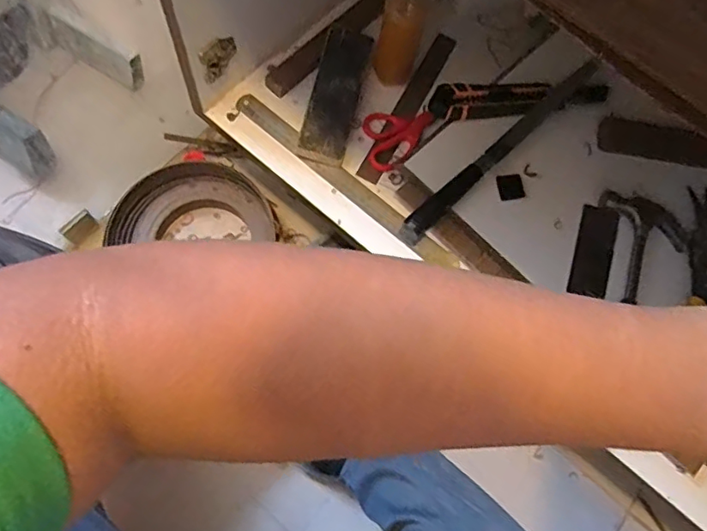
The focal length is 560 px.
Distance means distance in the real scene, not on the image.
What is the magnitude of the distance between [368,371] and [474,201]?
0.478 metres

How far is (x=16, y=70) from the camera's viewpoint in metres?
0.886

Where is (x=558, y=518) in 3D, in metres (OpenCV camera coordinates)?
(0.263, 0.325, 0.726)

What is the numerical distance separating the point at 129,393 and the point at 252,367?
3.9 centimetres

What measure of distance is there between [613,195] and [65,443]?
63.4 centimetres

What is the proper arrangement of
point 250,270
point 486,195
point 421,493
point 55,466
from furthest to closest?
point 486,195, point 421,493, point 250,270, point 55,466

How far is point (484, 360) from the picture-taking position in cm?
20.4

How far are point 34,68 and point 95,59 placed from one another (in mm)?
99

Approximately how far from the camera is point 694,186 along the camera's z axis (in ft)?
2.171

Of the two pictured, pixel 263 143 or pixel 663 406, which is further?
pixel 263 143

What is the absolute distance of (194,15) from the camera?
1.948 feet

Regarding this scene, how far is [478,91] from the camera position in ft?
2.243

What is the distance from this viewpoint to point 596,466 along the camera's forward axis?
0.751 meters

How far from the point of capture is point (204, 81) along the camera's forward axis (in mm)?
666

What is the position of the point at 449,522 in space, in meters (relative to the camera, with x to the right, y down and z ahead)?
(0.095, 0.255, 0.560)

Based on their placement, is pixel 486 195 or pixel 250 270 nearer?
pixel 250 270

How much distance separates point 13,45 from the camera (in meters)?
0.862

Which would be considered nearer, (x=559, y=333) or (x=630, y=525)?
(x=559, y=333)

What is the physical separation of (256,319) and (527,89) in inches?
24.48

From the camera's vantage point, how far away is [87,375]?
172mm

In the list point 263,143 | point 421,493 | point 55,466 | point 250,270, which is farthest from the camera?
point 263,143

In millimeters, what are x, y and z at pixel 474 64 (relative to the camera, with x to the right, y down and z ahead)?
(167, -277, 775)

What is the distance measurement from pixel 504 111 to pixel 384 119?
0.485ft
